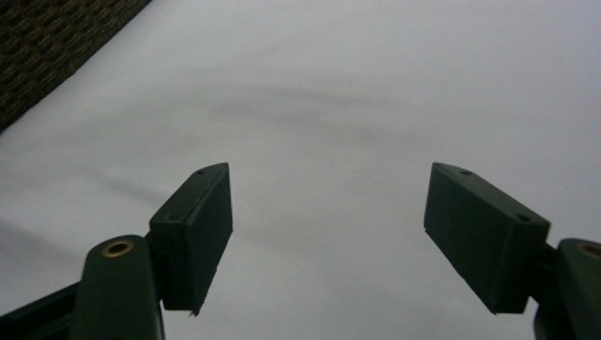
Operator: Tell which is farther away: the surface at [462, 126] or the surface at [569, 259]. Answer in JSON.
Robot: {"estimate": "surface at [462, 126]"}
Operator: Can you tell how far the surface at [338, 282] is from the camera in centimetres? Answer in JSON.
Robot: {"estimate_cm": 16.8}
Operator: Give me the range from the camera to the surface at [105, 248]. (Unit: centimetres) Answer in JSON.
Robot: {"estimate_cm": 6.6}
